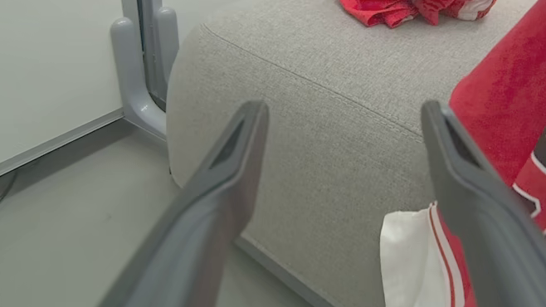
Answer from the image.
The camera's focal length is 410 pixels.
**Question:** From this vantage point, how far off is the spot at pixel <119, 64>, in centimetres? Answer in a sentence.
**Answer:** The depth of the spot at pixel <119, 64> is 71.3 cm.

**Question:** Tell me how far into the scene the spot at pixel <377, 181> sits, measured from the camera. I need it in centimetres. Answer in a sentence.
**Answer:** In this image, the depth of the spot at pixel <377, 181> is roughly 33.1 cm.

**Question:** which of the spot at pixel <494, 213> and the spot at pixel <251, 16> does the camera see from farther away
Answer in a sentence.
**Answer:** Of the spot at pixel <494, 213> and the spot at pixel <251, 16>, the more remote from the camera is the spot at pixel <251, 16>.

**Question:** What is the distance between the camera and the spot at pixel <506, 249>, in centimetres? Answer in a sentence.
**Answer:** The depth of the spot at pixel <506, 249> is 6.3 cm.

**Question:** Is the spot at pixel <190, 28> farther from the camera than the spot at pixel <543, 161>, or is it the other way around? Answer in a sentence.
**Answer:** Between the spot at pixel <543, 161> and the spot at pixel <190, 28>, the one that lies farther from the camera is the spot at pixel <190, 28>.

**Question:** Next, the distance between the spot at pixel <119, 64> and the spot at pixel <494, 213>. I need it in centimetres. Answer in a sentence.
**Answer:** The distance from the spot at pixel <119, 64> to the spot at pixel <494, 213> is 72.4 cm.

